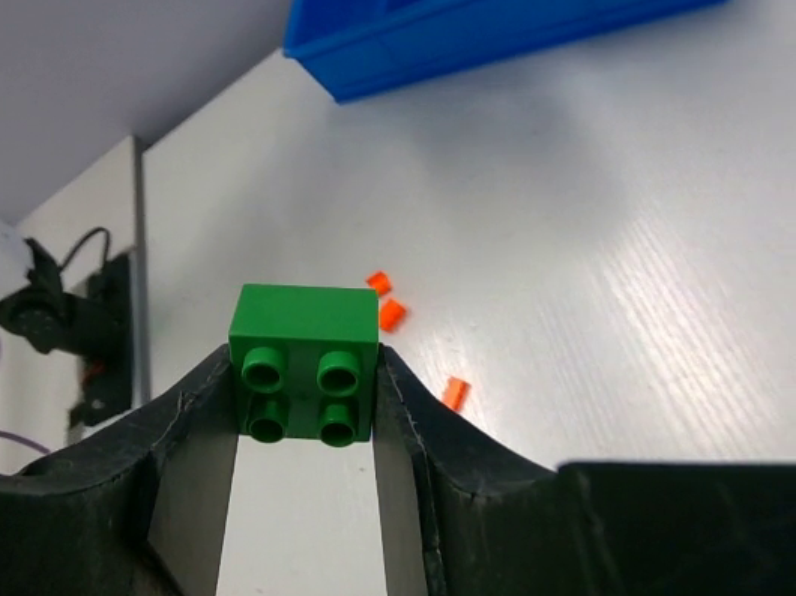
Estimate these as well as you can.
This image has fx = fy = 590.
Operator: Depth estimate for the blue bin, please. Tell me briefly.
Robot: Measured from the camera, the blue bin is 0.483 m away.
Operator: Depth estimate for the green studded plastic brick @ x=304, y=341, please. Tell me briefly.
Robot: Measured from the camera, the green studded plastic brick @ x=304, y=341 is 0.122 m away.
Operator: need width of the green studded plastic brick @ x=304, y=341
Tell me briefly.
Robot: The estimated width of the green studded plastic brick @ x=304, y=341 is 0.030 m.
